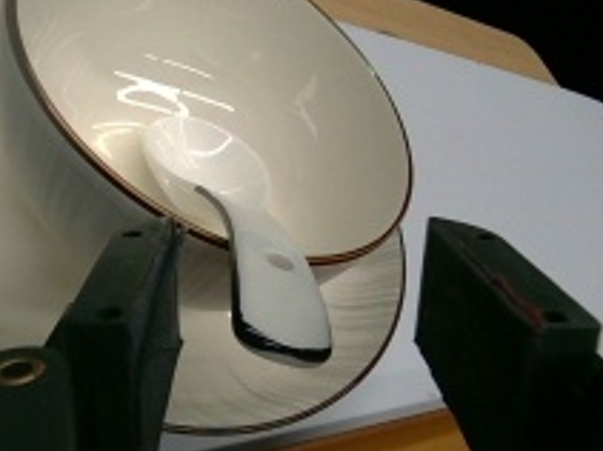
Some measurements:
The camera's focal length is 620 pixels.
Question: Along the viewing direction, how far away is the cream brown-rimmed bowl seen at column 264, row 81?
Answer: 23.4 cm

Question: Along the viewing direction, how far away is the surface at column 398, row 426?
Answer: 23.2 cm

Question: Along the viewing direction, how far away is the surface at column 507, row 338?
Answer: 8.0 cm

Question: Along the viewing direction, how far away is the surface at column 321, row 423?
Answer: 21.6 cm

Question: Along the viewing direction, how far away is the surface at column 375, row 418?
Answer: 22.9 cm

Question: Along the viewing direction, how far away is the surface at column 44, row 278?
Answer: 18.1 cm

